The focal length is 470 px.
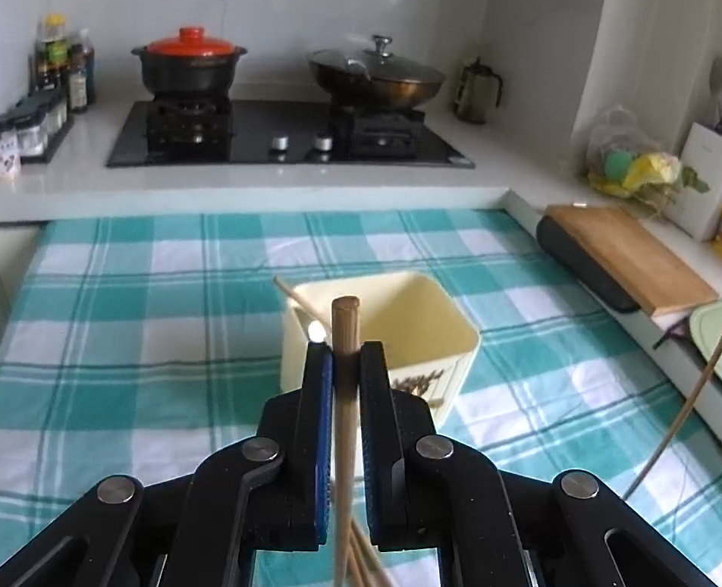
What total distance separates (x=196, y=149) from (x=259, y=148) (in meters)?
0.128

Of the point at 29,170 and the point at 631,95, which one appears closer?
the point at 29,170

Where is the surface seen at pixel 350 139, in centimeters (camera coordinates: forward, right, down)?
(99.0, -2.1, -33.8)

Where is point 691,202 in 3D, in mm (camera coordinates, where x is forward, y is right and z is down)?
(889, 781, -185)

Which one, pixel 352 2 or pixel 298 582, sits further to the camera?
pixel 352 2

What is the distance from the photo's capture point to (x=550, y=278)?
0.772 m

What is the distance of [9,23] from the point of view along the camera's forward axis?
0.633 m

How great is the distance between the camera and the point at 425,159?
3.162 ft

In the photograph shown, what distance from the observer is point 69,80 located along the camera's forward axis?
0.885 m

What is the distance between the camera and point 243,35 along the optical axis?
1.079m

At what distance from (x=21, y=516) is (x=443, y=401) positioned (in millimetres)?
422

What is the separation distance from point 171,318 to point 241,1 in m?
0.916

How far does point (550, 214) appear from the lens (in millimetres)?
822

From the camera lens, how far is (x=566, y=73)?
97.5cm

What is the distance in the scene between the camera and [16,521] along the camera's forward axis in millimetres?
302

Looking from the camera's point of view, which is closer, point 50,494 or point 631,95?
point 50,494

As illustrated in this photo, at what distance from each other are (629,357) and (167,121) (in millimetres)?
946

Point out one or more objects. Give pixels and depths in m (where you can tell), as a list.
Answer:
- wooden chopstick (342, 463)
- checked cloth (163, 341): 0.524 m
